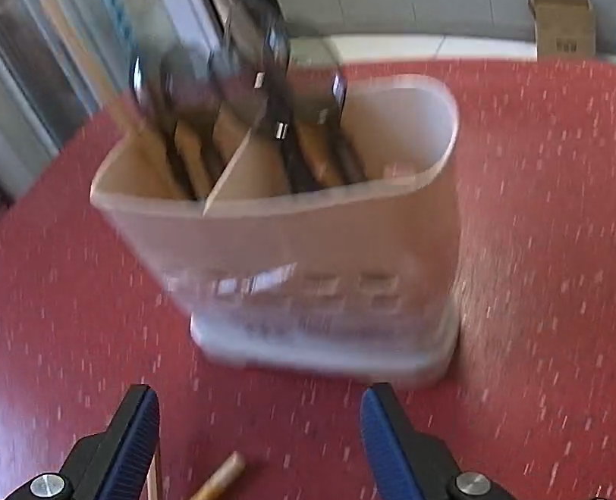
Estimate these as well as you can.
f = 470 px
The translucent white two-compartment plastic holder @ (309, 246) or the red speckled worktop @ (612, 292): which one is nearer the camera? the translucent white two-compartment plastic holder
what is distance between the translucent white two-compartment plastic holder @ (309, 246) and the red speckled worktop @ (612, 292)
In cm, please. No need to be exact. 20 cm
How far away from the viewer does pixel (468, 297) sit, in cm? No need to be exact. 27 cm
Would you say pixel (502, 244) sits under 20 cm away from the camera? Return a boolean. false
